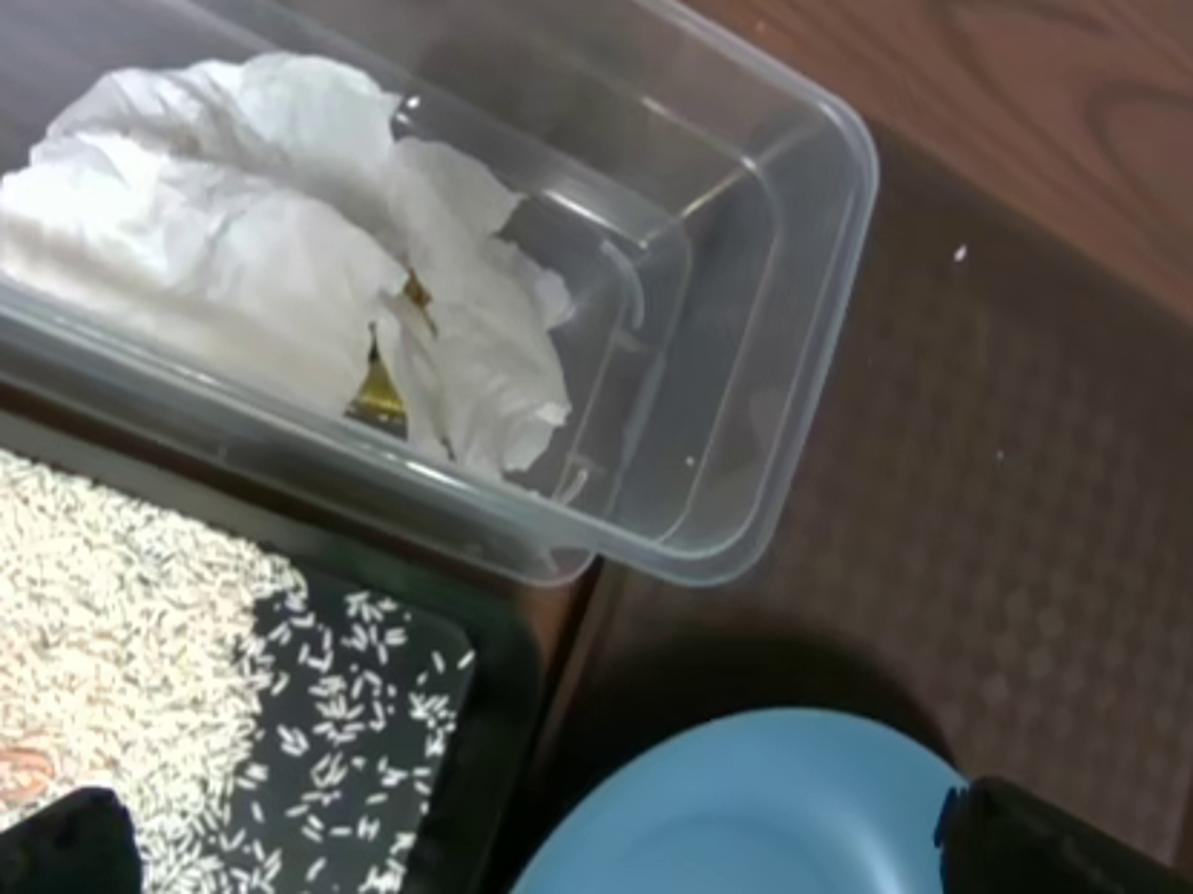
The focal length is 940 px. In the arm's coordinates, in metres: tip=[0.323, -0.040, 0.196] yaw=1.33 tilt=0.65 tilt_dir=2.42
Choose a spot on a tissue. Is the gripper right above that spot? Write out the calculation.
Tissue: at (222, 211)
Where the gripper would land: (312, 680)
Offset right in the image: about -0.033 m
Offset up in the image: about 0.116 m
Image right, in the arm's axes = (cos(yaw), sin(yaw)) = (cos(1.33), sin(1.33)) = (0.238, 0.971)
Image up, in the arm's axes = (-sin(yaw), cos(yaw)) = (-0.971, 0.238)
Move = offset right * image right + offset up * image up = -0.033 * (0.238, 0.971) + 0.116 * (-0.971, 0.238) = (-0.120, -0.004) m
Goal = tip + move = (0.323, -0.040) + (-0.120, -0.004) = (0.203, -0.044) m
Distance to move = sqrt((-0.120)^2 + (-0.004)^2) = 0.120 m
Lined up (within 0.02 m)? 0.120 >= 0.02, so no
